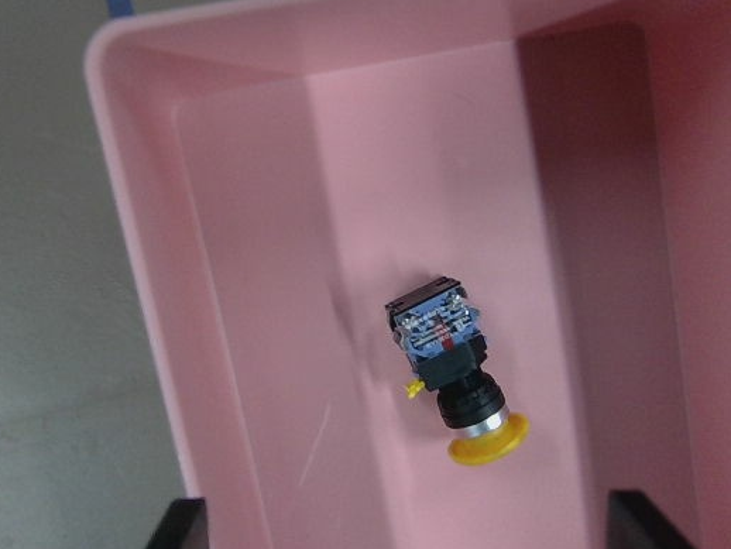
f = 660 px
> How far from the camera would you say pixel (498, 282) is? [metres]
Roughly 0.310 m.
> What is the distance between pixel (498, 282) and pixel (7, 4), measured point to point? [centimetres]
Roughly 24.3 cm.
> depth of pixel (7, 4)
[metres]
Roughly 0.265 m.
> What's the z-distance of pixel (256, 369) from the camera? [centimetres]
Roughly 29.4 cm.
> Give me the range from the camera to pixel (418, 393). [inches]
Roughly 12.2 in.
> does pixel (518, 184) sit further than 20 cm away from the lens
Yes.
